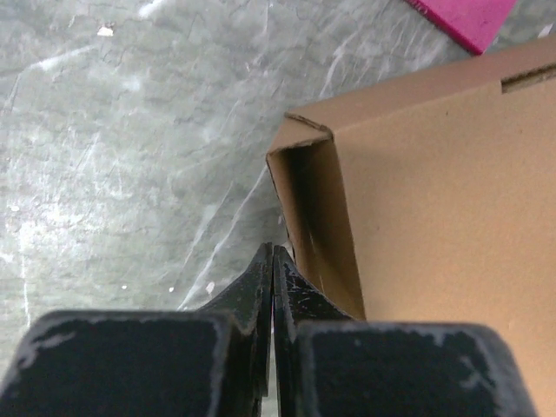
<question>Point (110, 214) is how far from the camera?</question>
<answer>6.2 inches</answer>
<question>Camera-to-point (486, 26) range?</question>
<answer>6.4 inches</answer>
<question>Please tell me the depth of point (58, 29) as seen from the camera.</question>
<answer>5.0 inches</answer>
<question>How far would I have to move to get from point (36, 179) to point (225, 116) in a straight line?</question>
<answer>3.4 inches</answer>
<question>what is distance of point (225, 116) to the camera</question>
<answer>6.1 inches</answer>
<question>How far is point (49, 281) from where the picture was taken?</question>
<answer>6.3 inches</answer>
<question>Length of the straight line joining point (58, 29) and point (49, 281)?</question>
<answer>4.4 inches</answer>
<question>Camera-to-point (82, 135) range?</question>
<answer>5.6 inches</answer>
